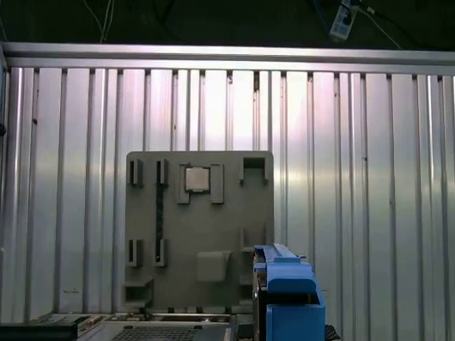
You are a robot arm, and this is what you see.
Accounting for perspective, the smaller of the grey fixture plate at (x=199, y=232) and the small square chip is the small square chip.
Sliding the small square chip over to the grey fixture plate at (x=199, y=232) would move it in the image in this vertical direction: down.
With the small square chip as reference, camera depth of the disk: closer.
